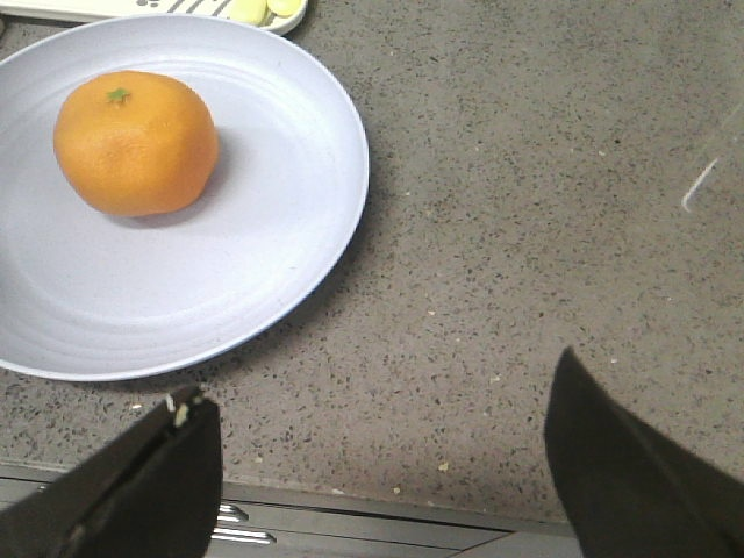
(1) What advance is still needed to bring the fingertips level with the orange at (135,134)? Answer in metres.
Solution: 0.163 m
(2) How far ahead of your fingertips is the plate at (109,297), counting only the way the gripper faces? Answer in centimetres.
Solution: 16.0 cm
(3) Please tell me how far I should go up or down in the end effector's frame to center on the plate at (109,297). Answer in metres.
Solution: down 0.043 m
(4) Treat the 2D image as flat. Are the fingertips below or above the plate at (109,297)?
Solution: below
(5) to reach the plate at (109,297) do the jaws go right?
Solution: no
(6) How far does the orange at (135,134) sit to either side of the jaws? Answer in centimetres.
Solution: left 10.8 cm
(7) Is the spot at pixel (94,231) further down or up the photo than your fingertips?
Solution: up
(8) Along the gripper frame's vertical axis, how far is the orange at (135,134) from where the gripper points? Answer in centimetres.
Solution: up 3.5 cm
